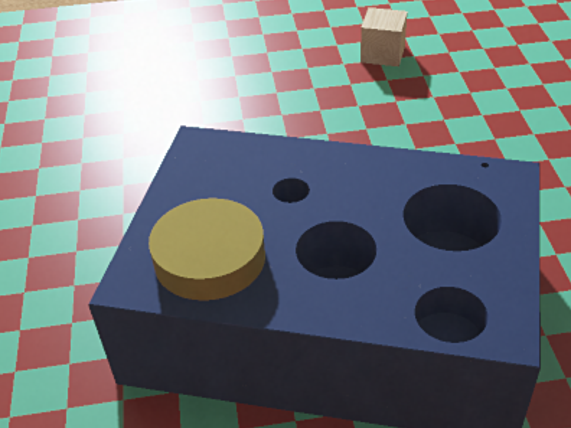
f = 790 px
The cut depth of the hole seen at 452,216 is 3.5 centimetres.
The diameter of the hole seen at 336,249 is 4.0 centimetres.
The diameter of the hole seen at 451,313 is 3.3 centimetres.
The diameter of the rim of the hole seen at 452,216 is 4.9 centimetres.
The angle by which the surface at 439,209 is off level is 90°.
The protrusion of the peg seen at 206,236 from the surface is 1.5 centimetres.
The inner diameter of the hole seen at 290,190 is 2.0 centimetres.
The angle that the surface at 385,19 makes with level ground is 0°.
